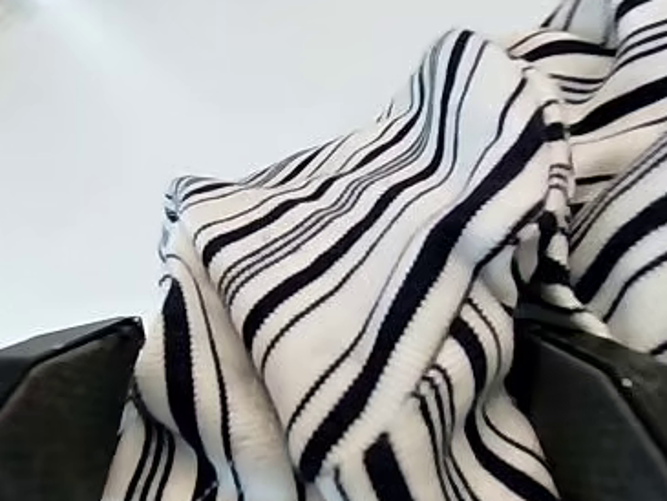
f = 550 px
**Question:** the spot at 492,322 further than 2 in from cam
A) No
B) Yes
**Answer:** B

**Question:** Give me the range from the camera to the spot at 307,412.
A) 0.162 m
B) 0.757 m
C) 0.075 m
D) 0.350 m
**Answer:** C

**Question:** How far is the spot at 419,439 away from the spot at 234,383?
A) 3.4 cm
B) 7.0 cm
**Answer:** A

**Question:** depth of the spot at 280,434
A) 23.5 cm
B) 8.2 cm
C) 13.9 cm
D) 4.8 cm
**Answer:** B

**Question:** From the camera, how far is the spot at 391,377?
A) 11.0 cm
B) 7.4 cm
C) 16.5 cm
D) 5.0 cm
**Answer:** B

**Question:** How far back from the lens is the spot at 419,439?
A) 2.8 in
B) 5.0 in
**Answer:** A

